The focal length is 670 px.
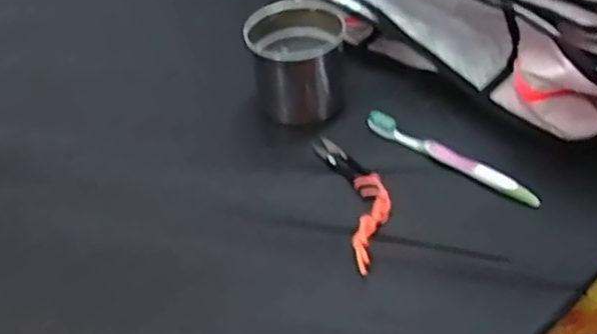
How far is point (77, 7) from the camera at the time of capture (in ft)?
2.513

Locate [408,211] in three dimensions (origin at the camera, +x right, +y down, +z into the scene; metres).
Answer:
(0.115, 0.047, 0.700)

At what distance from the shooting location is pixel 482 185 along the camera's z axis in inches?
24.57

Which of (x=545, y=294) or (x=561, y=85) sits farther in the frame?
(x=561, y=85)

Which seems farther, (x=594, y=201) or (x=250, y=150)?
(x=250, y=150)

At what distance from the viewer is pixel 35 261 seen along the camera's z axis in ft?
2.443

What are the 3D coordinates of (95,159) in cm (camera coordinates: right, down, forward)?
(-23.3, -0.9, 76.2)

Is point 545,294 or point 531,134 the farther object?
point 531,134

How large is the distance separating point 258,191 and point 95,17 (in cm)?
29.1

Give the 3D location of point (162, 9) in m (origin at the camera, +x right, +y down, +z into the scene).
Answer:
(-0.163, -0.189, 0.798)

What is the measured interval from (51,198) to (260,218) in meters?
0.263

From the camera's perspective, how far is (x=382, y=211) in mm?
596

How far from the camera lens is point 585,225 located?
60.0 centimetres

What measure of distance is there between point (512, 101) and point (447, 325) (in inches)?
9.69

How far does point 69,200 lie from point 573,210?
532mm

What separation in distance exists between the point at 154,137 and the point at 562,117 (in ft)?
1.412

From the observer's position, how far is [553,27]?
1.942ft

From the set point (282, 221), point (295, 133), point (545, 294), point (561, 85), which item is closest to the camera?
point (545, 294)

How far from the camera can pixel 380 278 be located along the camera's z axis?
0.547 m

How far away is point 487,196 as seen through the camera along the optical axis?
0.626 meters

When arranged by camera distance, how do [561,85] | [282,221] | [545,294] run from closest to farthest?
[545,294] < [561,85] < [282,221]

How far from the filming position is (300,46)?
0.709m

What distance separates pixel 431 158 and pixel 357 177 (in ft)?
0.253
